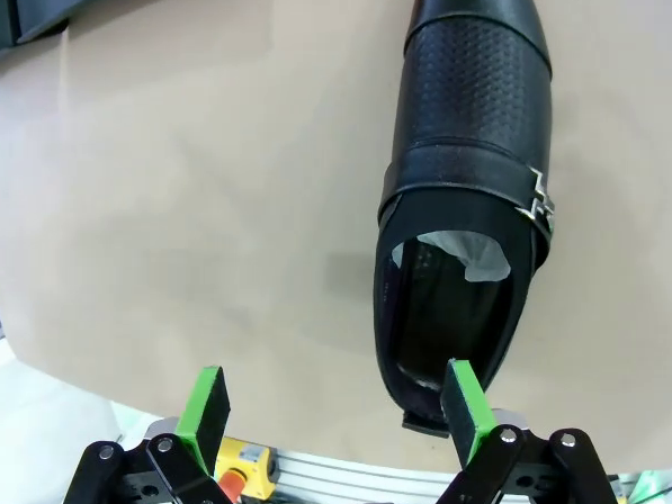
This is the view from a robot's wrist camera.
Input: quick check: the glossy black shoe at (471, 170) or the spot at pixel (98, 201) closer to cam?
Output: The glossy black shoe at (471, 170).
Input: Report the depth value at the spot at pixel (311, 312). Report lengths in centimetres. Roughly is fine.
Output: Around 29 centimetres.
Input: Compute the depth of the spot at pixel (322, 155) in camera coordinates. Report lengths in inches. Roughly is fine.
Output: Around 10 inches.
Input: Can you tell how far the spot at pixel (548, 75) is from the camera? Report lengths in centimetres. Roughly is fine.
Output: Around 19 centimetres.
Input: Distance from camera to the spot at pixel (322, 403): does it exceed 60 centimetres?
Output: No.
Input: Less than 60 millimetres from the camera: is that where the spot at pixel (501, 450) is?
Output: No.
